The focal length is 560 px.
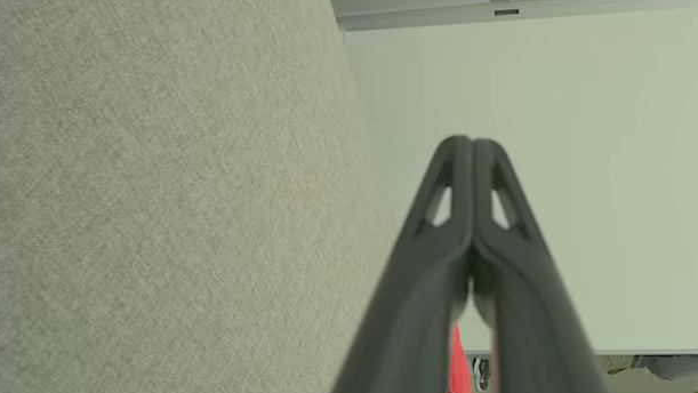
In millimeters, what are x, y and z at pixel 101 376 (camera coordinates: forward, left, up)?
(207, 80, -58)

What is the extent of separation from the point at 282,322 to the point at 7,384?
0.502 ft

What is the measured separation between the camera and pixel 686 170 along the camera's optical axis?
2.804 ft

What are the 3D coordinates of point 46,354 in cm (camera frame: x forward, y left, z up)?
(18.8, 8.8, -4.6)

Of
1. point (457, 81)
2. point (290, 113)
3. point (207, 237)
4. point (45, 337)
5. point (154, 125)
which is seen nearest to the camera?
point (45, 337)

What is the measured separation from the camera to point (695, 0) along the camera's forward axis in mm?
638

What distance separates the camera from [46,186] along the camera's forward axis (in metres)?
0.18

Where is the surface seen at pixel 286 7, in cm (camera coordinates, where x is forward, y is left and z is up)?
(32.3, 3.6, 10.9)

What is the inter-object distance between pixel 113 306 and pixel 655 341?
1305 millimetres

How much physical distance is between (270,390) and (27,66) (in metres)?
0.20

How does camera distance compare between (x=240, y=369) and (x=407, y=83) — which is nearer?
(x=240, y=369)

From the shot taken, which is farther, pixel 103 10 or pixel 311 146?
pixel 311 146

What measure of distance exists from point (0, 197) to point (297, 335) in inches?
7.55

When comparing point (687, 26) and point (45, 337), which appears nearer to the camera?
point (45, 337)

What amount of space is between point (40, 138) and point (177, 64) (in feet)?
0.22

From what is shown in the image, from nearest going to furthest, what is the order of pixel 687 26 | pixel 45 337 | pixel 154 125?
pixel 45 337, pixel 154 125, pixel 687 26

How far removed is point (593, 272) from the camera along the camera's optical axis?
3.612ft

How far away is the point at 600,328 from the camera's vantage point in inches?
48.63

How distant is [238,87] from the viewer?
0.896ft

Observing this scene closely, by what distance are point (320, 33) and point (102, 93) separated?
195mm

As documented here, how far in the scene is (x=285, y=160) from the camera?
0.32 meters

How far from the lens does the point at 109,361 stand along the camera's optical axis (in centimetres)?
21.0

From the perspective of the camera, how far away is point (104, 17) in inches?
7.77
